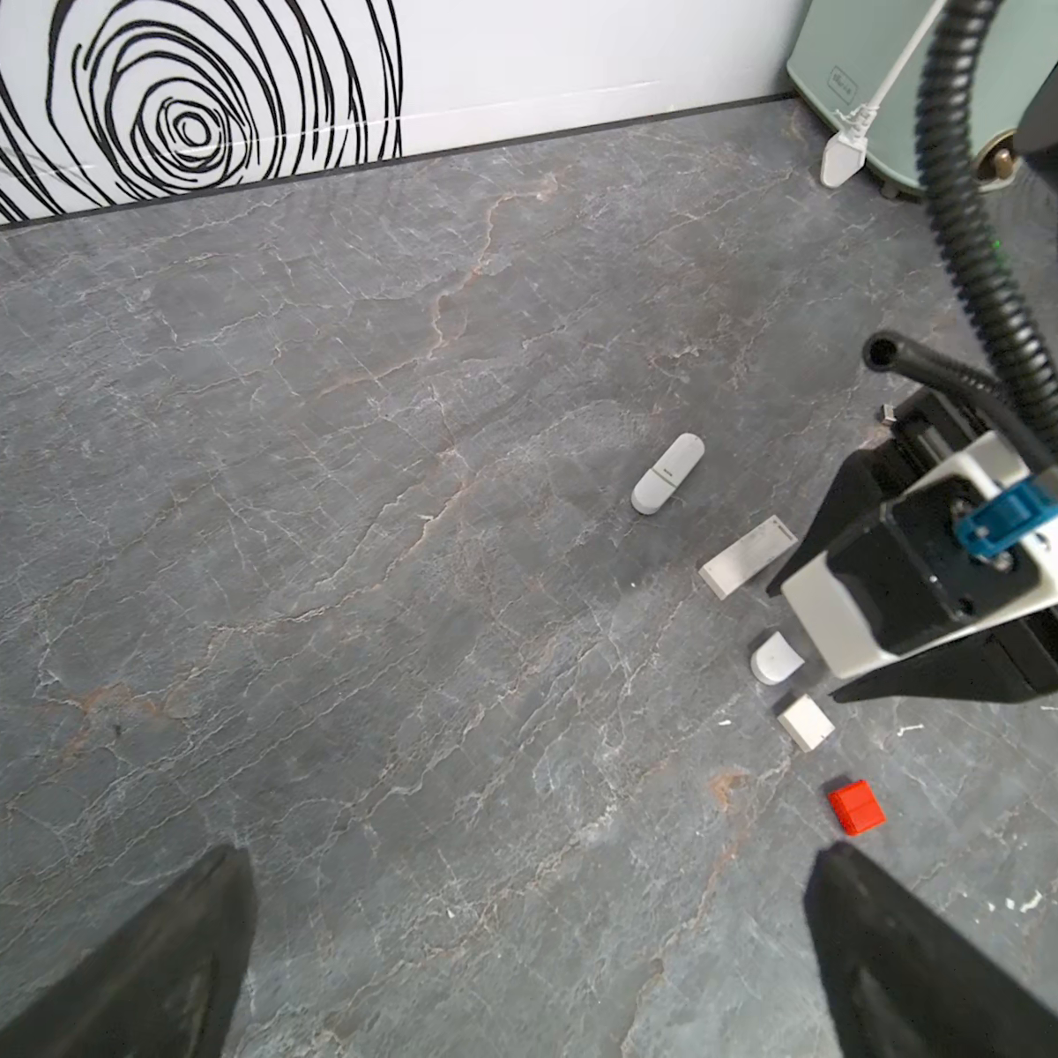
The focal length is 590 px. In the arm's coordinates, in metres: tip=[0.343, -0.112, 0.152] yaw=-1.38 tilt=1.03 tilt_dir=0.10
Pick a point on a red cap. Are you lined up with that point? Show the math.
Red cap: at (856, 808)
Where the gripper would land if lowered vertically: (469, 902)
Gap right in the picture ≈ 0.161 m
Gap up in the picture ≈ 0.032 m
Picture right, in the arm's axes = (cos(yaw), sin(yaw)) = (cos(-1.38), sin(-1.38)) = (0.190, -0.982)
Picture up, in the arm's axes = (-sin(yaw), cos(yaw)) = (0.982, 0.190)
Move = gap right × picture right + gap up × picture up = 0.161 × (0.190, -0.982) + 0.032 × (0.982, 0.190) = (0.062, -0.152) m
Target = tip + move = (0.343, -0.112) + (0.062, -0.152) = (0.405, -0.264) m
Distance to move = √(0.062² + (-0.152)²) = 0.164 m
Lined up (within 0.02 m)? 0.164 ≥ 0.02, so no
